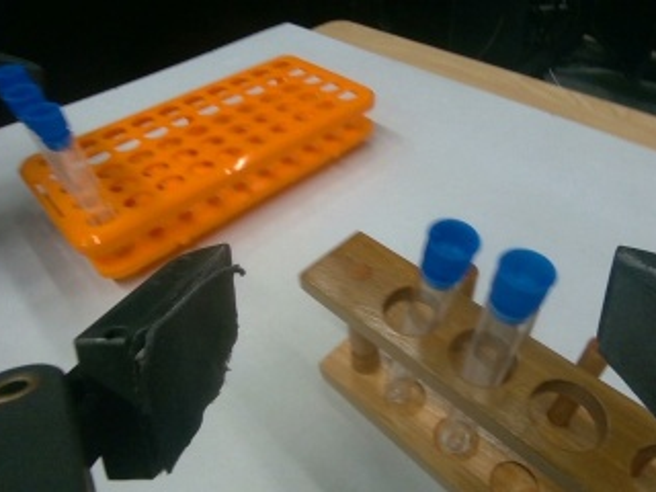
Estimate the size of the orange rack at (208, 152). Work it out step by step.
Real size ≈ 23.8 cm
Opposite edges: (58, 225), (371, 93)
Size in pixels = sqrt((371 - 58)^2 + (225 - 93)^2) = 340 px
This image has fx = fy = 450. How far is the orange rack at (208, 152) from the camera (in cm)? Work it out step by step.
Depth = focal length * real size / size in pixels = 450 * 23.8 / 340 = 31.5 cm
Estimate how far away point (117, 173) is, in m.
0.299
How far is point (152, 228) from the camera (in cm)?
27.6
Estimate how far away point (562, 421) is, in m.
0.138
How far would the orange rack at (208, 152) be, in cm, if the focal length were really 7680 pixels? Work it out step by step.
Depth = focal length * real size / size in pixels = 7680 * 23.8 / 340 = 537.6 cm
